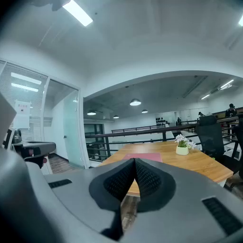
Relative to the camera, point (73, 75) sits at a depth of 188cm.
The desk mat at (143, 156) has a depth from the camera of 70cm.
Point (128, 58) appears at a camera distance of 162cm.
